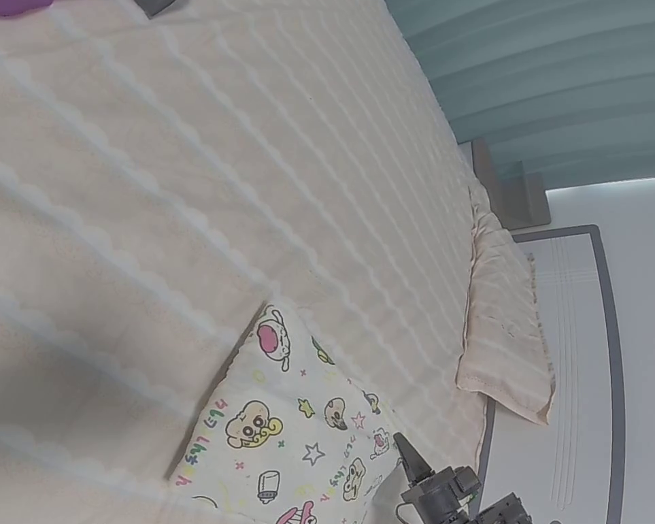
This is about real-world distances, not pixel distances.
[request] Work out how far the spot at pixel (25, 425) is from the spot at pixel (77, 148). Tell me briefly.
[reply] Roughly 21.3 cm.
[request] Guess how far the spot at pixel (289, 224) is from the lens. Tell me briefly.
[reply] Somewhere near 42.7 cm.
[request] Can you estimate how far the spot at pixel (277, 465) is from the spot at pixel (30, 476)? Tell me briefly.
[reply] Estimated: 20.5 cm.
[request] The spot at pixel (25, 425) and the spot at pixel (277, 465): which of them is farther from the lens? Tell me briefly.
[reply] It would be the spot at pixel (277, 465).
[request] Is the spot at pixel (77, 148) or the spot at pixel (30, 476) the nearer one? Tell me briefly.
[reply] The spot at pixel (30, 476).
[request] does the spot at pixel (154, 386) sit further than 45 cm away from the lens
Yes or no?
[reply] no
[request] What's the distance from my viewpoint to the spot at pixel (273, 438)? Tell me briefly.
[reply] That's 27.9 cm.
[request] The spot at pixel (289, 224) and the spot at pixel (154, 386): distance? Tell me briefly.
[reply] Just about 24.7 cm.
